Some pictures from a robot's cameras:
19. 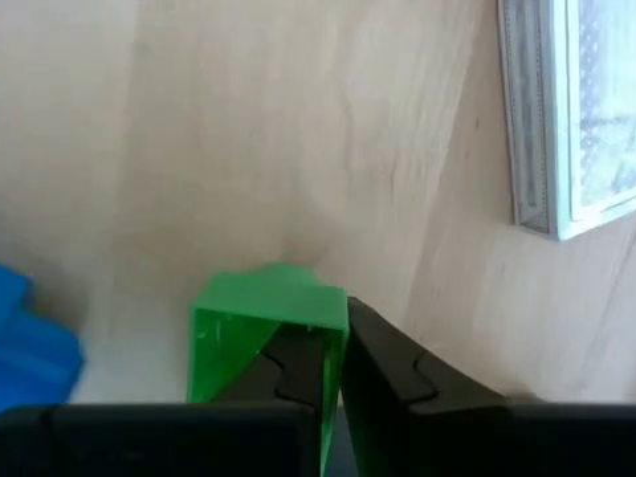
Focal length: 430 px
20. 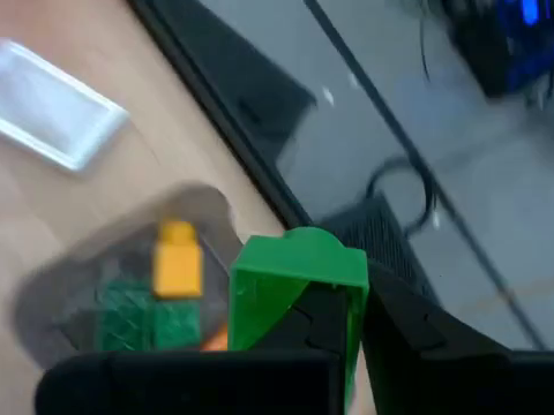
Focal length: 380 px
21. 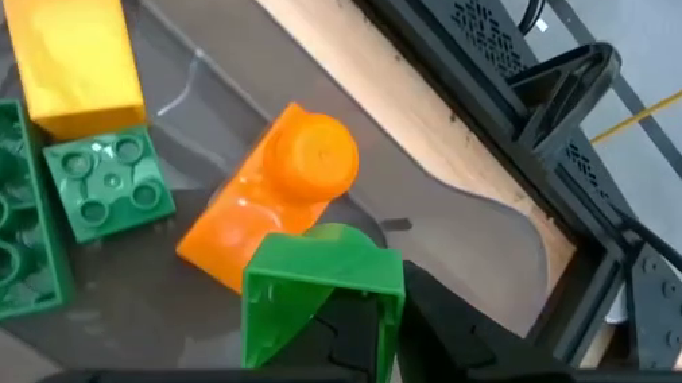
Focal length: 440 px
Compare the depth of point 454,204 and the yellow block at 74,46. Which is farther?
point 454,204
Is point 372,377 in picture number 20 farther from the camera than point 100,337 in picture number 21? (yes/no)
no
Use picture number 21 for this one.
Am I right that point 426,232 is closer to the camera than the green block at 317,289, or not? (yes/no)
no
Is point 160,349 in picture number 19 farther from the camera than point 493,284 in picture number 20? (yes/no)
no
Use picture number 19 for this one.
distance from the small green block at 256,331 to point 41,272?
approximately 6 cm
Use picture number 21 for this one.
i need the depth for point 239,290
approximately 15 cm
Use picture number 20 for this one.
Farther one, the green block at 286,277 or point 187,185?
point 187,185
